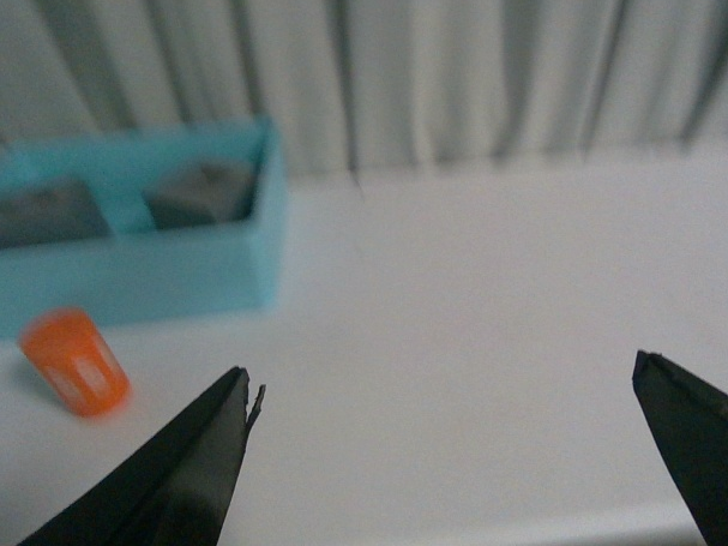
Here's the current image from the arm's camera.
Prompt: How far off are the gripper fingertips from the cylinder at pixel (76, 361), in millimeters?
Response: about 333 mm

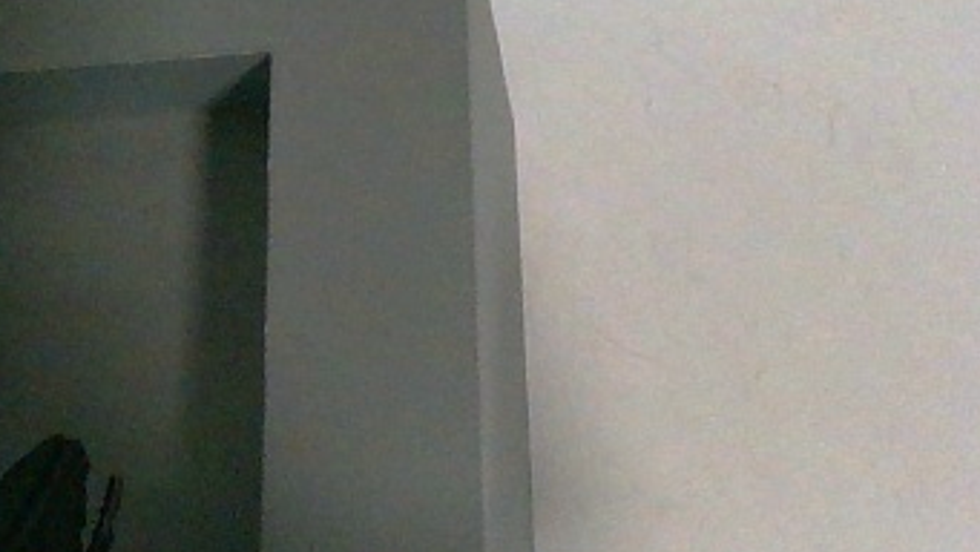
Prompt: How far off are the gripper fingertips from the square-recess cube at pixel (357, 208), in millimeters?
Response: about 27 mm

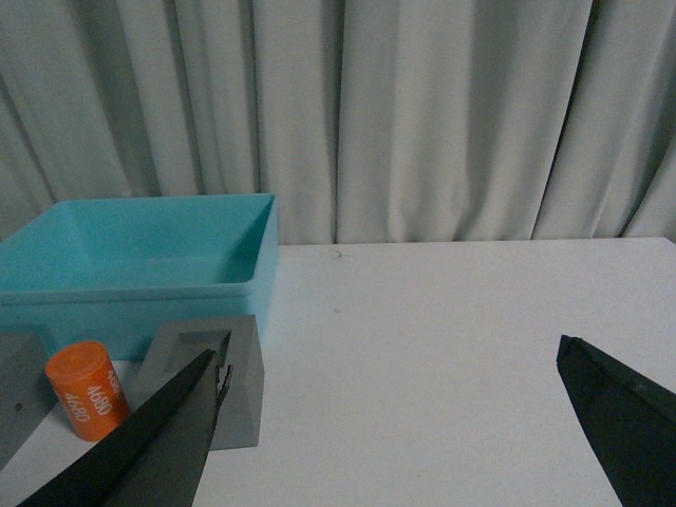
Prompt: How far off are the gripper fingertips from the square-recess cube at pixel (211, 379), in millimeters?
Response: about 38 mm

